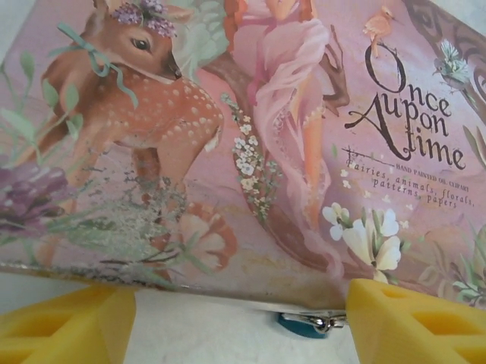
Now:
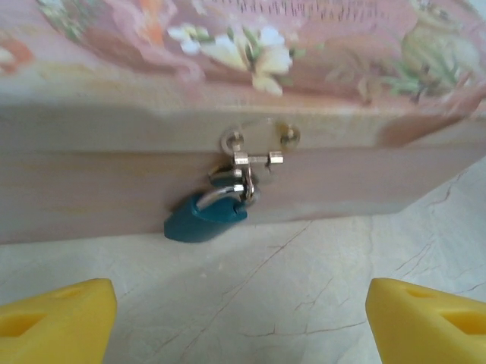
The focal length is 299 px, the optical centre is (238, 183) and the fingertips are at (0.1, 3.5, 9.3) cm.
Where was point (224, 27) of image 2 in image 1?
[360, 208]
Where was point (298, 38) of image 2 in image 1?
[408, 226]
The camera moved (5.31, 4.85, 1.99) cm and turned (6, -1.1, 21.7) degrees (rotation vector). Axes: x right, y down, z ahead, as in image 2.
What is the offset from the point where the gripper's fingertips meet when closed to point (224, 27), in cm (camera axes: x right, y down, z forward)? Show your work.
In image 1: (360, 208)
Lens distortion: small
Corrected for the turn = (360, 208) rotated by (-6, 1.1, -21.7) degrees = (374, 190)
Shift in y = 190 - 27 = 163 px
Pixels from centre = 190 - 183 = 7 px
Depth = (focal length * move down - pixels from centre * move ahead) / shift = (299 * 4.85 - 7 * 1.99) / 163 = (1450.15 - 13.93) / 163 = 1436.22 / 163 = 8.8 cm
Right of the camera = (x - centre x) * depth / focal length = (224 - 238) * 8.8 / 299 = -0.4 cm
Down from the camera = (y - centre y) * depth / focal length = (27 - 183) * 8.8 / 299 = -4.6 cm
From the fingertips = (right, down, depth) - fingertips = (-0.4, -4.6, 8.8) - (0.1, 3.5, 9.3) = (-0.5, -8.1, -0.5) cm
If I closed now, would that point be between the fingertips? no
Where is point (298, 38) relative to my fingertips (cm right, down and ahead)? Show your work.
In image 1: (408, 226)
Lens distortion: small
Corrected for the turn = (408, 226) rotated by (-6, 1.1, -21.7) degrees = (427, 189)
Shift in y = 189 - 38 = 151 px
Pixels from centre = 189 - 183 = 6 px
Depth = (focal length * move down - pixels from centre * move ahead) / shift = (299 * 4.85 - 6 * 1.99) / 151 = (1450.15 - 11.94) / 151 = 1438.21 / 151 = 9.5 cm
Right of the camera = (x - centre x) * depth / focal length = (298 - 238) * 9.5 / 299 = 1.9 cm
Down from the camera = (y - centre y) * depth / focal length = (38 - 183) * 9.5 / 299 = -4.6 cm
From the fingertips = (right, down, depth) - fingertips = (1.9, -4.6, 9.5) - (0.1, 3.5, 9.3) = (1.8, -8.1, 0.2) cm
If I closed now, would that point be between the fingertips? no
